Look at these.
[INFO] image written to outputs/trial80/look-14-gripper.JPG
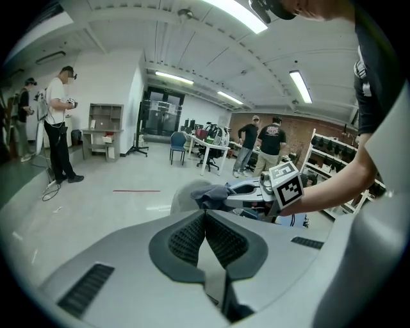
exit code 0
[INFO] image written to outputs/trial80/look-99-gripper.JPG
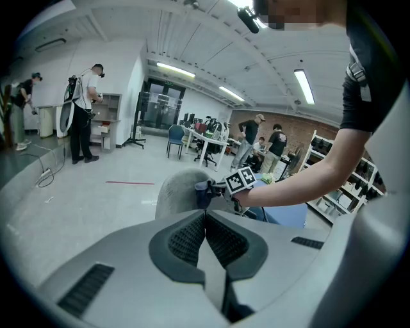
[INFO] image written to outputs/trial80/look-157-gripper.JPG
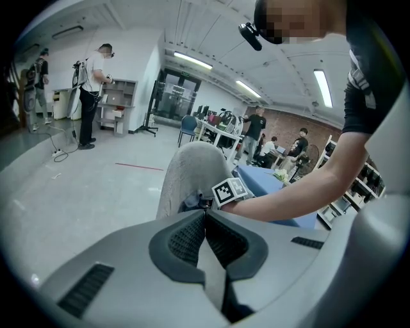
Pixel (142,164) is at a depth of 1.4 m.
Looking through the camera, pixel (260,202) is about 0.2 m away.
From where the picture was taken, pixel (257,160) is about 3.3 m away.
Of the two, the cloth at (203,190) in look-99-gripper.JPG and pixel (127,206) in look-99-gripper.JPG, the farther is pixel (127,206) in look-99-gripper.JPG.
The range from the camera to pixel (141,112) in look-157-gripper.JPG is 2.5 m.
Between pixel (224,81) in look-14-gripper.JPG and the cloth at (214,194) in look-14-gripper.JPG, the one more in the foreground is the cloth at (214,194) in look-14-gripper.JPG.
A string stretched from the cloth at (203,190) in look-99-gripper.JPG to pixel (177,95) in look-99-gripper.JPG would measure 5.3 m.
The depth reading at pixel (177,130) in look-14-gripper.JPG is 5.0 m.
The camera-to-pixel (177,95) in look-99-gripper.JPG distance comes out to 4.2 m.
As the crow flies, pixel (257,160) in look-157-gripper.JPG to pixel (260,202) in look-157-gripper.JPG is 3.5 m.
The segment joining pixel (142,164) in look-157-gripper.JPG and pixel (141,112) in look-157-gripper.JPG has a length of 2.1 m.
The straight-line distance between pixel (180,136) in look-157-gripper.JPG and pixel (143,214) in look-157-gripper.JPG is 2.2 m.
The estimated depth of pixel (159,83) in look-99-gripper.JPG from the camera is 3.7 m.
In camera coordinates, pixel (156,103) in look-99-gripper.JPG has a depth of 4.0 m.
